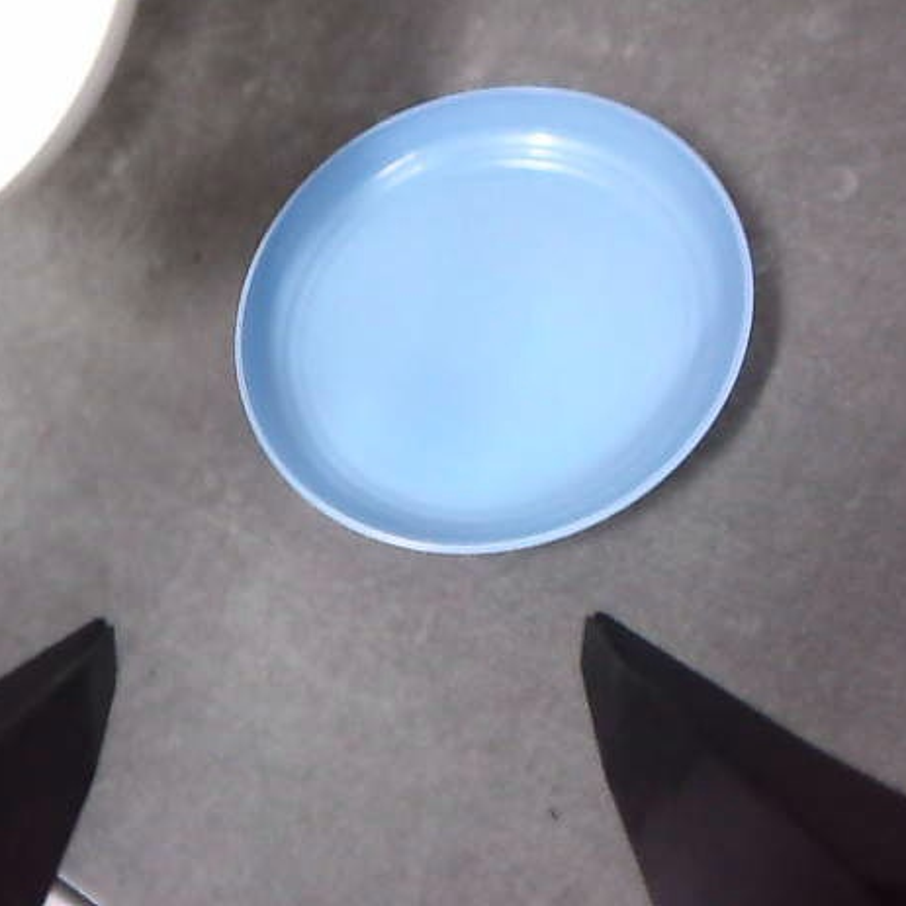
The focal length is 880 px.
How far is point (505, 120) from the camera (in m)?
0.376
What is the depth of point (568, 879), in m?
0.287
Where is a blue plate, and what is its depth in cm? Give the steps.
Pixel: (496, 310)
Edges: (237, 320), (750, 320)
Size in the image = 750 − 237 = 513 px
True size ≈ 19.5 cm
Distance = focal length × true size ÷ size in the image = 880 × 19.5 ÷ 513 = 33.5 cm
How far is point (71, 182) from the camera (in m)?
0.459
